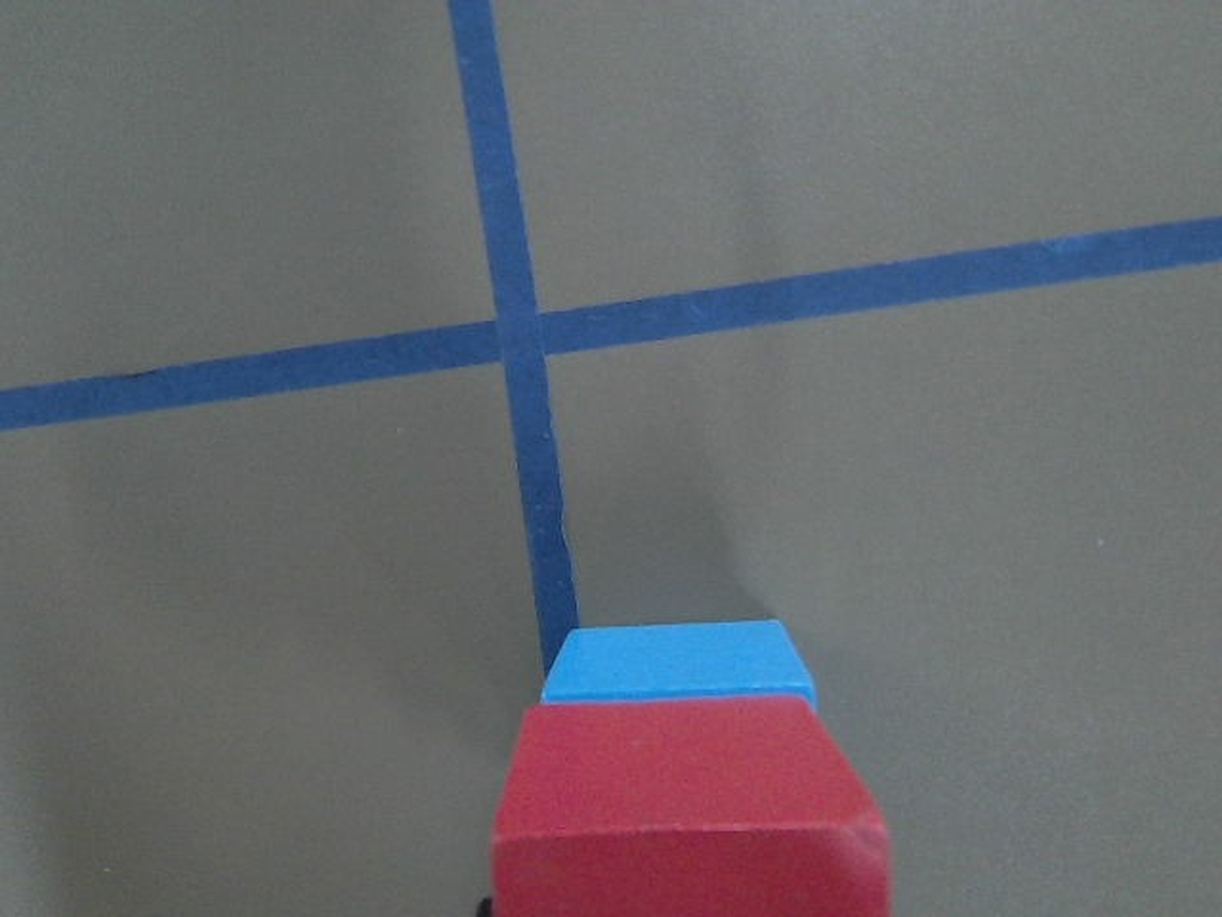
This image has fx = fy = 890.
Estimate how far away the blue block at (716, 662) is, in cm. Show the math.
Actual size ≈ 5.1 cm
Edges: (557, 659), (805, 665)
Size in pixels = √((805 - 557)² + (665 - 659)²) = 248 px
Distance from the camera = focal length × actual size / size in pixels = 890 × 5.1 / 248 = 18.3 cm
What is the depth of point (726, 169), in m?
0.206
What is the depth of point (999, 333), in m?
0.203
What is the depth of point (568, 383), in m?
0.211
